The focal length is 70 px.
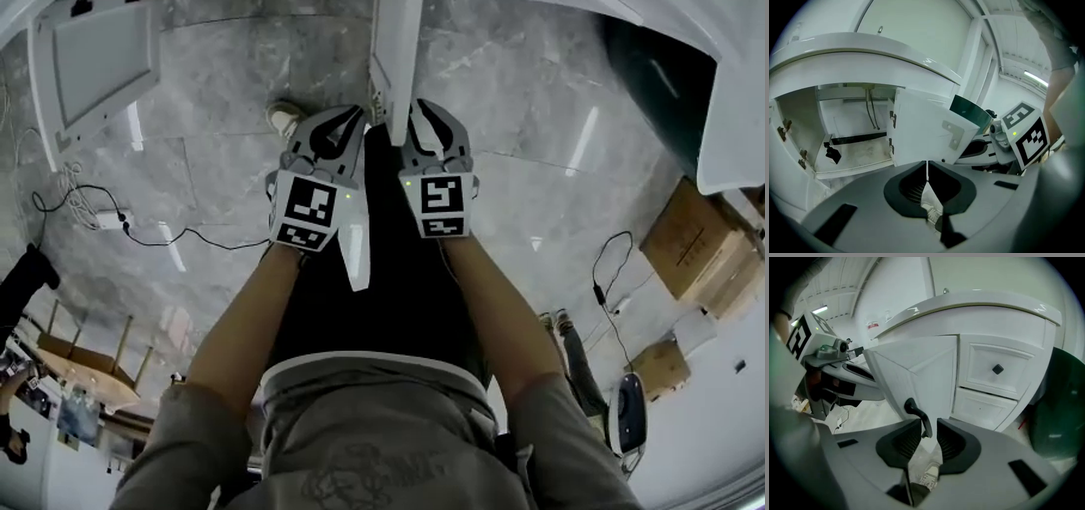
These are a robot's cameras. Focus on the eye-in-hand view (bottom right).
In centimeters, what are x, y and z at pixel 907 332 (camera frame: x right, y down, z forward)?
(-10.5, -25.5, 33.1)

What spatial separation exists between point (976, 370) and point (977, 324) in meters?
0.157

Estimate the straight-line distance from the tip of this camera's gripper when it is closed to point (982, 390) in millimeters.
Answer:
298

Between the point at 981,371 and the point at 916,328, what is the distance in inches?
12.86

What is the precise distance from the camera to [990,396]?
0.270m

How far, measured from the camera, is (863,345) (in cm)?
248.9

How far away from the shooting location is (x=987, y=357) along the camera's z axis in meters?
0.200

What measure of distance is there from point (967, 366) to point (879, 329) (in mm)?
1642

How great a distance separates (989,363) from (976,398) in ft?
0.583

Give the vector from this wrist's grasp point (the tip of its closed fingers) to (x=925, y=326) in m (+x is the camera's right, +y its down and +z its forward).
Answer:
(-0.003, -0.285, 0.159)

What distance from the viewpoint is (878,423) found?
25.78 inches

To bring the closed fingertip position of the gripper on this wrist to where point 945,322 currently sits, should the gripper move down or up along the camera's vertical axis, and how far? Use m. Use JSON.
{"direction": "up", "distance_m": 0.264}

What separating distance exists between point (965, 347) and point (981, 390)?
0.638 feet

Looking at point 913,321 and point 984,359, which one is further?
point 913,321

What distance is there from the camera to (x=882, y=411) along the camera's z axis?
785 mm

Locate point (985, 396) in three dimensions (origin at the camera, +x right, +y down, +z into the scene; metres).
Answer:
(0.253, 0.060, 0.283)

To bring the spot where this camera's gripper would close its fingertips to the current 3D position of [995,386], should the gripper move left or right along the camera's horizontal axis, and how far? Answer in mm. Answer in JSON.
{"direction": "right", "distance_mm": 273}

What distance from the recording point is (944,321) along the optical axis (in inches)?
8.61

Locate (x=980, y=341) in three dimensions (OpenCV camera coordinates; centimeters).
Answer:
(16.1, -12.5, 18.5)

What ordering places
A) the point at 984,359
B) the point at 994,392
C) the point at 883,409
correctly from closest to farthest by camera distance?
the point at 984,359, the point at 994,392, the point at 883,409

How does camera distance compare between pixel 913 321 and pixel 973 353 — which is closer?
pixel 973 353

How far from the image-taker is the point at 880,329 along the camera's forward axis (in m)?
1.090

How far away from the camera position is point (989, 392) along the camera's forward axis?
0.271 m

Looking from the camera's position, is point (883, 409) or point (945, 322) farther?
point (883, 409)

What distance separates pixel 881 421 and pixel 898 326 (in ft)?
2.853

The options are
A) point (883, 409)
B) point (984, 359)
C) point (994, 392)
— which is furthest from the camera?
point (883, 409)

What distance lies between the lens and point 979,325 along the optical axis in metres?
0.165
